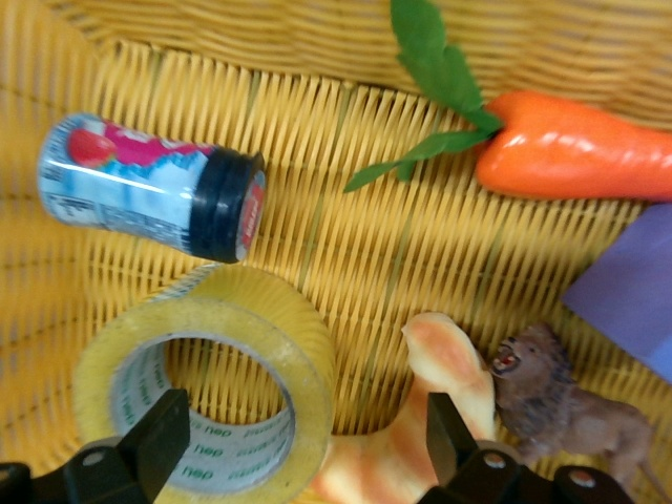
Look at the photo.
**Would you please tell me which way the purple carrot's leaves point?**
The carrot is actually orange rather than purple, and its green leaves point towards the left.

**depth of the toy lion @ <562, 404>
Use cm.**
18.4

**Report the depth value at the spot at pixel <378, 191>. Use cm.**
19.3

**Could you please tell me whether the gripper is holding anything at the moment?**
The gripper doesn't appear to be holding anything, as its black fingers are spread apart with no object clasped between them.

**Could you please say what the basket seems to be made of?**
The basket seems to be woven from thin yellow strands, perhaps wicker or a similar material.

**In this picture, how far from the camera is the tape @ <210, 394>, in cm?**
22.9

